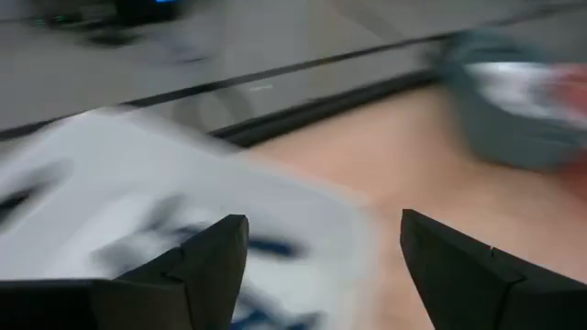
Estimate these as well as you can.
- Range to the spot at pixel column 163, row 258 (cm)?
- 6.8 cm
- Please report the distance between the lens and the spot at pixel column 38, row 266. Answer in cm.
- 18.2 cm
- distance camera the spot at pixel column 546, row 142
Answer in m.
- 0.314 m
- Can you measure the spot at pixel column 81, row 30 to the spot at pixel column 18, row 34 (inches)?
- 12.7 in
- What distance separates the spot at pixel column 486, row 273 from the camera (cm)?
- 6.4 cm
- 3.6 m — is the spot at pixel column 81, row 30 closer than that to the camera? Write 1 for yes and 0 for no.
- 1
